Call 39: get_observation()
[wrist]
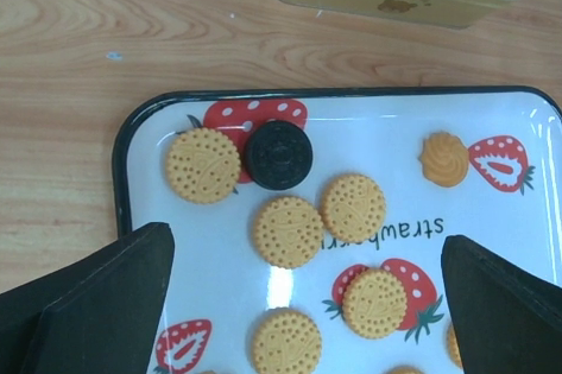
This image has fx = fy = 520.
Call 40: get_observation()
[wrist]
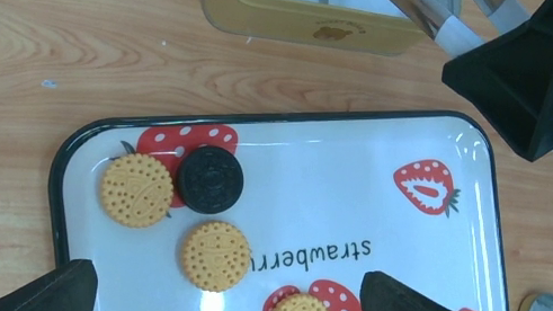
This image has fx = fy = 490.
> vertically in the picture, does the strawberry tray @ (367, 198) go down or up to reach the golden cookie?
down
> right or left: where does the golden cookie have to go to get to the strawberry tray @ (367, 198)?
right
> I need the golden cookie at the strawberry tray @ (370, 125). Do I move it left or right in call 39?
right
